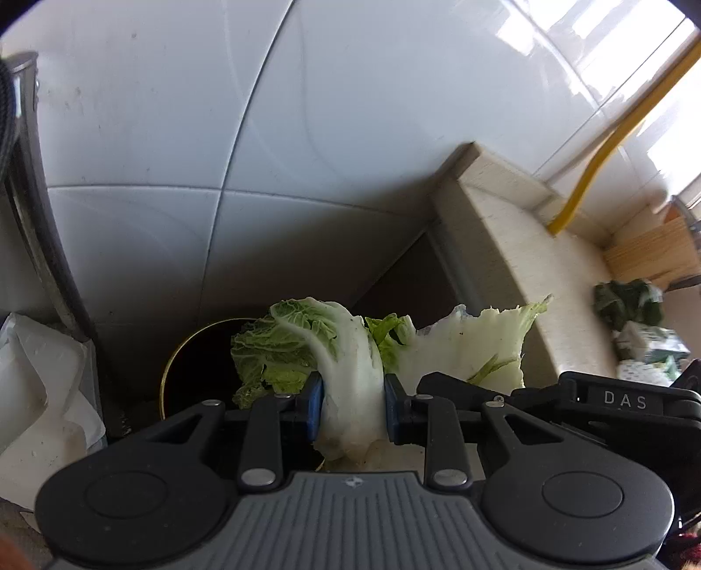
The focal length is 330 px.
Find the depth of the point at (x=238, y=165). A rough figure will do.
=> 0.23 meters
Given the point at (x=456, y=282) and the point at (x=295, y=431), return the one closer to the camera.
=> The point at (x=295, y=431)
Kindly provide the distance between the point at (x=456, y=282) and the point at (x=631, y=336). A rough figure will do.
=> 0.26 meters
From where the camera is, is the point at (x=631, y=336) the more distant one compared to the point at (x=516, y=86)?
=> Yep
How far does the point at (x=520, y=277) lie from the point of view of this shot? A rough figure will do.
=> 0.25 meters
How far from the camera would you say the point at (x=143, y=231) is? A rough figure will do.
=> 0.24 meters
